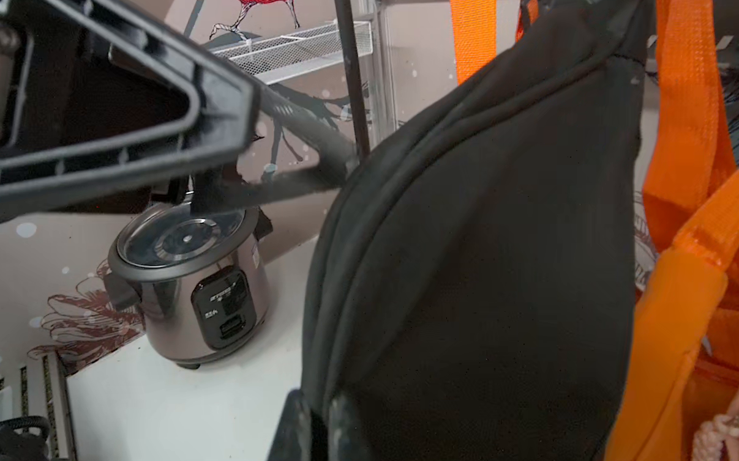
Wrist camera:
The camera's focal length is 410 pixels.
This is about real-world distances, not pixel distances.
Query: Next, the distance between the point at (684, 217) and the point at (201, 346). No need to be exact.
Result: 51 cm.
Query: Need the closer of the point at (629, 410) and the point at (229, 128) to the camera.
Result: The point at (229, 128).
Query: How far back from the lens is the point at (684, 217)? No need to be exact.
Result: 28 cm.
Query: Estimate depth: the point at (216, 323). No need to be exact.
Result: 53 cm.
